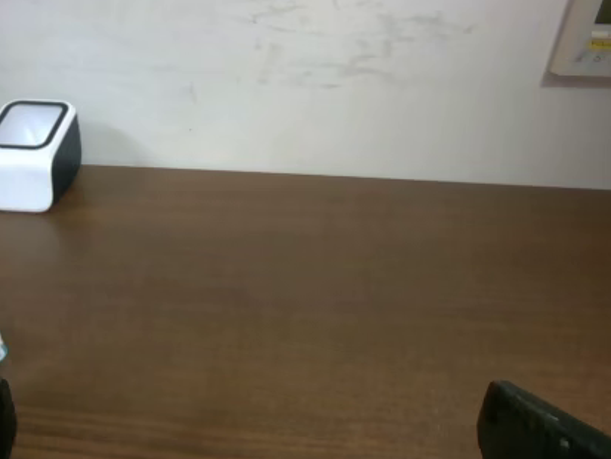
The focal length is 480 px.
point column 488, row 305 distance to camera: 42.3cm
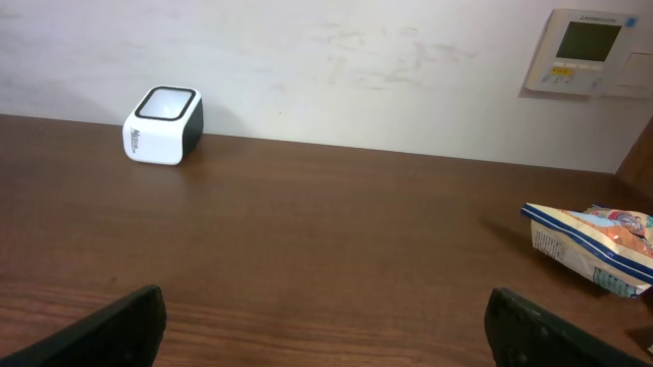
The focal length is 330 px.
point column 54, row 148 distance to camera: 51.7cm
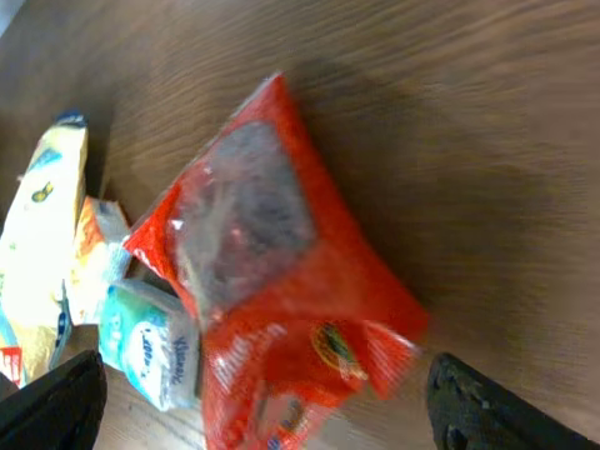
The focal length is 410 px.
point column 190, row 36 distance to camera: 23.5cm
